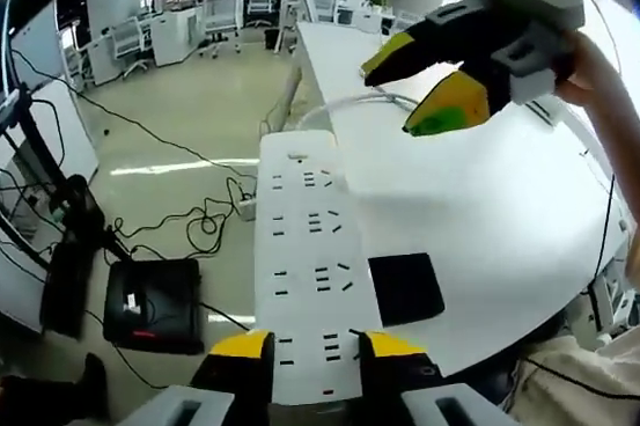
What gripper opening do I need for the long white multi-socket power strip? Measure in inches. Format: JSON
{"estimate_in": 2.8}
The long white multi-socket power strip is how far from the camera? Measure in inches. Format: JSON
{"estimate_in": 6.1}
How far away from the viewer does the white tabletop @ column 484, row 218 sit? Measure in inches. Format: JSON
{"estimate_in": 8.4}
